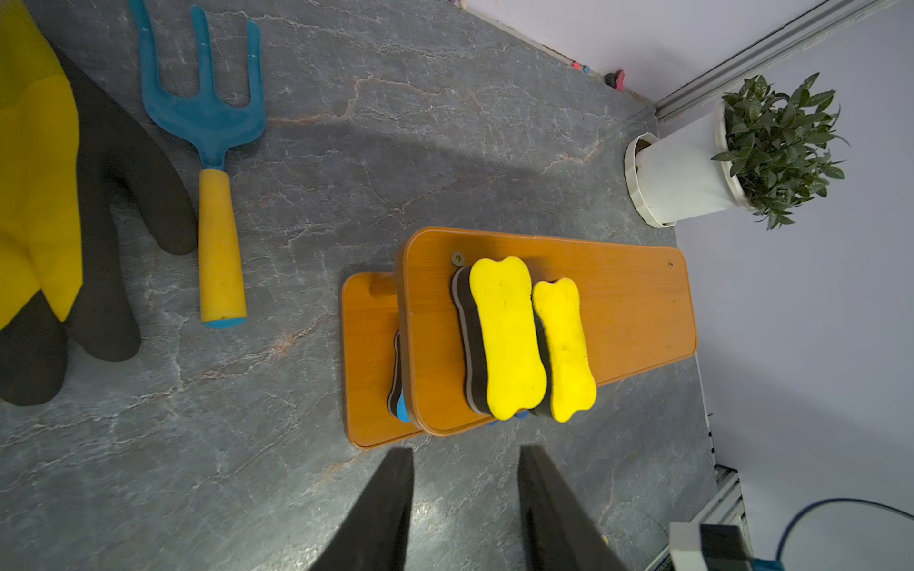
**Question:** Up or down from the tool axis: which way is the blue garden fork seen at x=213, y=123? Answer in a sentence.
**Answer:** For pointing at the blue garden fork seen at x=213, y=123, the required vertical shift in the gripper's frame is up.

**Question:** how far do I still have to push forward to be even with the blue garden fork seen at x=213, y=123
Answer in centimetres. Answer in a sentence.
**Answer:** Along where the gripper points, the separation between its tips and the blue garden fork seen at x=213, y=123 is 19.1 centimetres.

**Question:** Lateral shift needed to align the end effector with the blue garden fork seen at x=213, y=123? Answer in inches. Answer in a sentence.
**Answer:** The side offset from the fingertips to the blue garden fork seen at x=213, y=123 works out to 7.0 inches to the left.

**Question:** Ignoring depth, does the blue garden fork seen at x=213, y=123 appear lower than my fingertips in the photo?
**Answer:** No.

